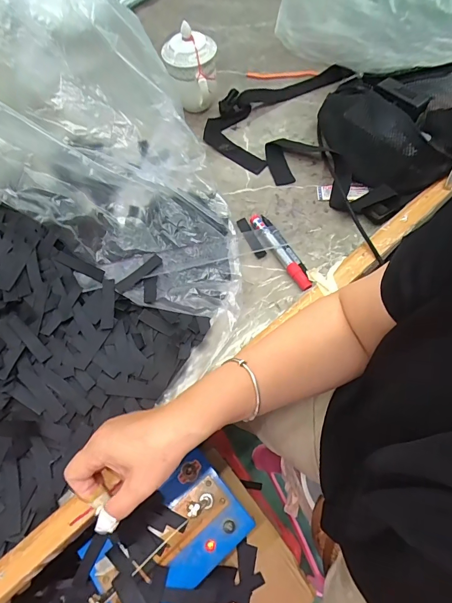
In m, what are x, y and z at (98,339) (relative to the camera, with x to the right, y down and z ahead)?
(-0.155, 0.046, 0.441)

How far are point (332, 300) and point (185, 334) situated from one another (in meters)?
0.183

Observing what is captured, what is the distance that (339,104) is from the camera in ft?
1.910

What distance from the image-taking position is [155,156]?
1.831ft

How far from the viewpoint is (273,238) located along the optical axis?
506 mm

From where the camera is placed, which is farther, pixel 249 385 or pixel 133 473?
pixel 249 385

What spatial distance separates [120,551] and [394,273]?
418 millimetres

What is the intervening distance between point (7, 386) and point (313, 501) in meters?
0.466

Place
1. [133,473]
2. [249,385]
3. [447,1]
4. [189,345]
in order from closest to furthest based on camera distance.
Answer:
[133,473]
[249,385]
[189,345]
[447,1]

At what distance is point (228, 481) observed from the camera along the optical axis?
1.824ft

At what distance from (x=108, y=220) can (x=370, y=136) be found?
0.389 m

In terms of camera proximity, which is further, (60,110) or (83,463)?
(60,110)

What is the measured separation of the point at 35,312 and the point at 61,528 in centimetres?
24.1

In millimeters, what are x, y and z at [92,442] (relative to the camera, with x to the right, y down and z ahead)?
(-116, 122, 314)

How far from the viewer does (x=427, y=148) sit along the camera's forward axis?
1.579ft

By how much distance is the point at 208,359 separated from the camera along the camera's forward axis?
442mm

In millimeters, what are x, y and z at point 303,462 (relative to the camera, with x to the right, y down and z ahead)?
(112, 235, 528)

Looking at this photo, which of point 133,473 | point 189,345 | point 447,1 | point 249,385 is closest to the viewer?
point 133,473

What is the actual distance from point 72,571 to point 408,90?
83.3cm

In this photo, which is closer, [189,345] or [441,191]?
[189,345]

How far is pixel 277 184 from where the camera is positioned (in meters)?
0.563

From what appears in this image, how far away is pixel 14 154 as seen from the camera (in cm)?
43.9

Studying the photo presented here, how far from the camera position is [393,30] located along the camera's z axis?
0.534 meters
